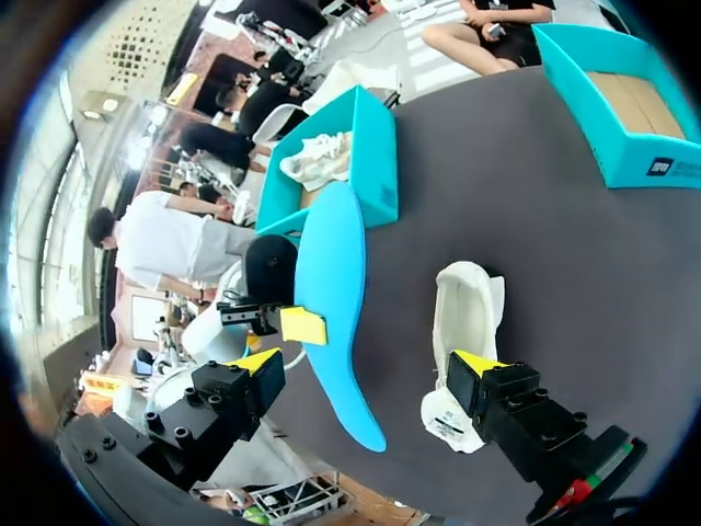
1. Guess how far pixel (422, 264) is from the lens. [inches] Answer in JSON.
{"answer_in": 16}
2. Tell me the depth offset from pixel (345, 259) to pixel (265, 215). [inches] Answer in JSON.
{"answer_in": 17}
3. how far away is pixel (390, 78) from the camera in this shot
[inches] Answer in JSON.
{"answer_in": 40}
4. Depth estimate for pixel (368, 164), please. [inches] Answer in JSON.
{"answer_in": 15}
5. From where this photo was taken, how far away is pixel (323, 169)? [inches] Answer in JSON.
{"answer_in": 21}
6. Need depth of pixel (305, 400) from the camera. [inches] Answer in JSON.
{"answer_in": 22}
7. Estimate the distance that separates pixel (368, 164) and pixel (323, 169). [inches] Answer in JSON.
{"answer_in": 8}
